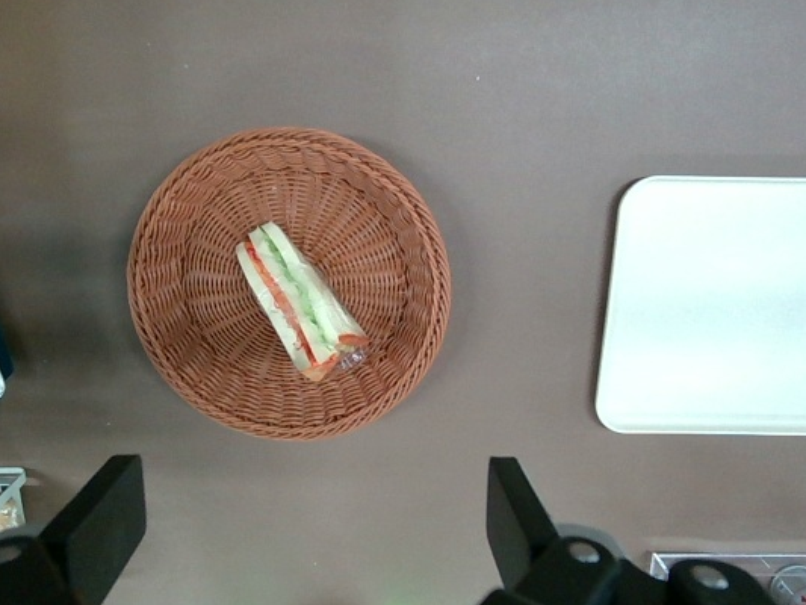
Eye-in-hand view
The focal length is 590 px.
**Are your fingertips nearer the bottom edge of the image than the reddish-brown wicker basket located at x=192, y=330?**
Yes.

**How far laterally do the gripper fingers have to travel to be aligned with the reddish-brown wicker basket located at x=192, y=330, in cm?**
Something like 15.5 cm to the left.

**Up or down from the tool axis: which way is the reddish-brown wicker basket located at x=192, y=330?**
Shift down.

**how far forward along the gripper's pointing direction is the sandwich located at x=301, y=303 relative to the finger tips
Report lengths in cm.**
About 32.6 cm.

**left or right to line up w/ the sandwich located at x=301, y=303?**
Left, that's it.

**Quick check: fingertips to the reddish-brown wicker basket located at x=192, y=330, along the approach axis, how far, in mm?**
413 mm along the approach axis.

